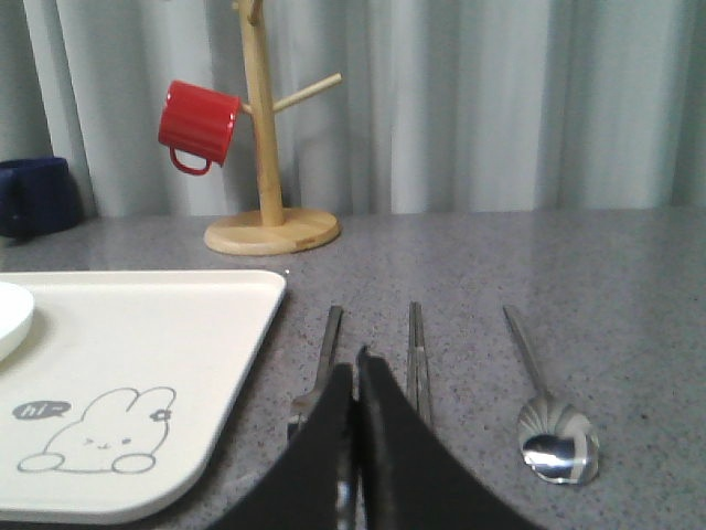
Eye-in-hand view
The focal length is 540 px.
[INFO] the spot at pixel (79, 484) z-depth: 25 cm
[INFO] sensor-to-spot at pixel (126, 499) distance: 22 cm
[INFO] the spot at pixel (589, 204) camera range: 66 cm
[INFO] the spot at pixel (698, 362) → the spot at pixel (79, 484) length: 35 cm
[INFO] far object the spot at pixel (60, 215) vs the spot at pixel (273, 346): the spot at pixel (60, 215)
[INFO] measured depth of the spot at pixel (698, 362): 33 cm
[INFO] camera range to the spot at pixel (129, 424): 29 cm
